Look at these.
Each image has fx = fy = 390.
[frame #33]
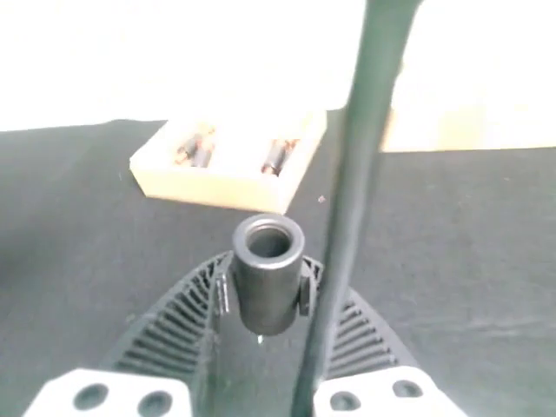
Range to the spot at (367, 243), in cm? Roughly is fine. 34 cm.
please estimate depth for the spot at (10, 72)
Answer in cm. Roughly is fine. 50 cm.
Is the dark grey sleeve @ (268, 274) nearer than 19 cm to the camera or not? Yep.
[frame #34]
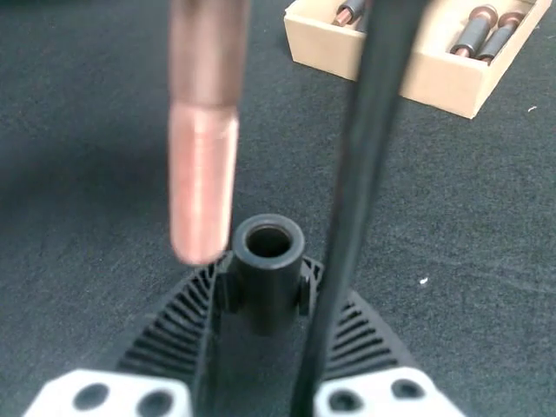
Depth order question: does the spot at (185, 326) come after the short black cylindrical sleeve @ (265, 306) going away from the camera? Nope.
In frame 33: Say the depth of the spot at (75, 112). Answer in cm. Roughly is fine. 54 cm.
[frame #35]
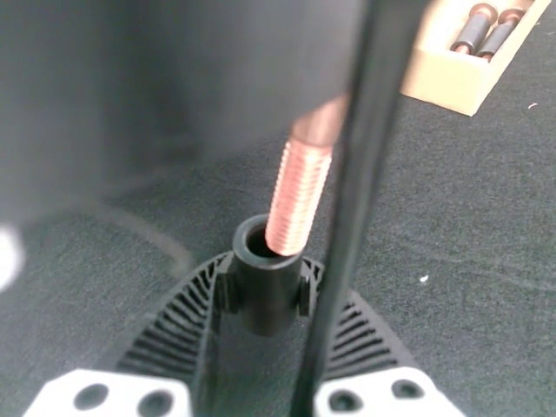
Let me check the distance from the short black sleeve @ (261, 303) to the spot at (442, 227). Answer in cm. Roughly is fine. 13 cm.
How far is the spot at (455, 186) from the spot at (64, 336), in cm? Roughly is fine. 22 cm.
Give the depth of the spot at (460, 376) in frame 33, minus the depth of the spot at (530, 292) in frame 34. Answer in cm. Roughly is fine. 5 cm.
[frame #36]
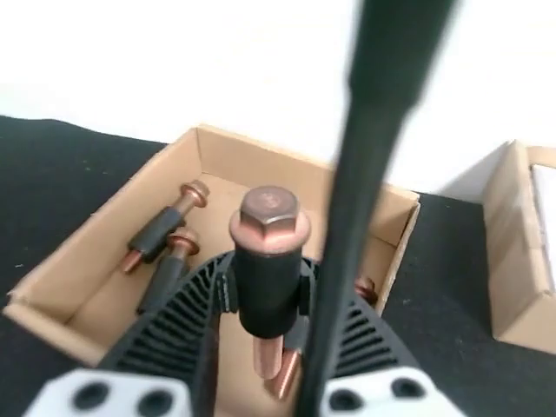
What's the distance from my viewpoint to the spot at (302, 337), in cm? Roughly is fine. 21 cm.
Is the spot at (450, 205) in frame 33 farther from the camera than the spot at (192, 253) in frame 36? Yep.
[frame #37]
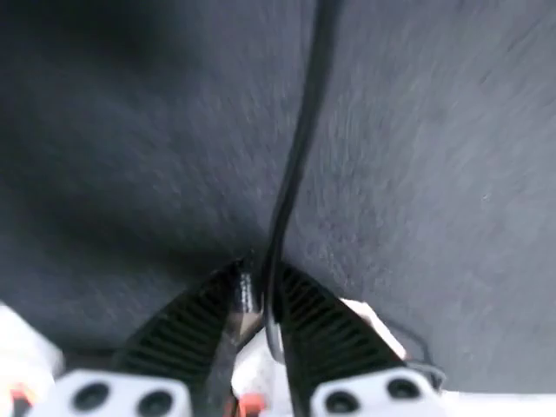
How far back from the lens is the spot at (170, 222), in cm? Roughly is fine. 22 cm.
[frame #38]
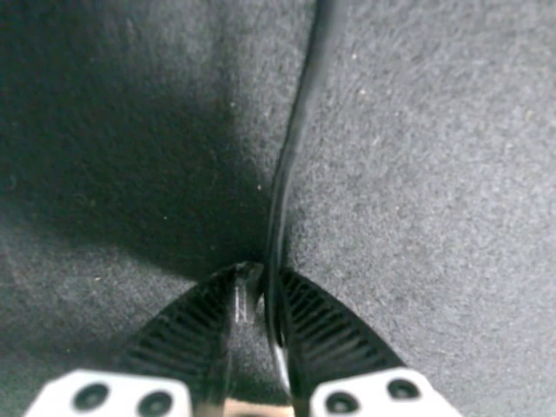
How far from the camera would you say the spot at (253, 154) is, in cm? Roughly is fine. 11 cm.
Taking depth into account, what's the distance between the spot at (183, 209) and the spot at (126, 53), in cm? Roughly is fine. 5 cm.
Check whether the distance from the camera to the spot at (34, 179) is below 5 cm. Nope.
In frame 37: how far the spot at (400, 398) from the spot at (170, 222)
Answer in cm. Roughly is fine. 17 cm.
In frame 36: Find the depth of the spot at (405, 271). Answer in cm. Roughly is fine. 25 cm.
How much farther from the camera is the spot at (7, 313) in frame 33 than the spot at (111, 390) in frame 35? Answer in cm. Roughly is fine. 26 cm.
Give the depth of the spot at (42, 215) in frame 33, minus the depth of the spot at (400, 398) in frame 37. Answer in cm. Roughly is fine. 37 cm.
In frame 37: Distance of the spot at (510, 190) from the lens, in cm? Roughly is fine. 21 cm.
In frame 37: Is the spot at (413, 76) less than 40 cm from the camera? Yep.
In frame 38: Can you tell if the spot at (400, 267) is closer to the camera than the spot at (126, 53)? Nope.
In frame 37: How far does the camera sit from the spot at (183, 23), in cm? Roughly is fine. 18 cm.
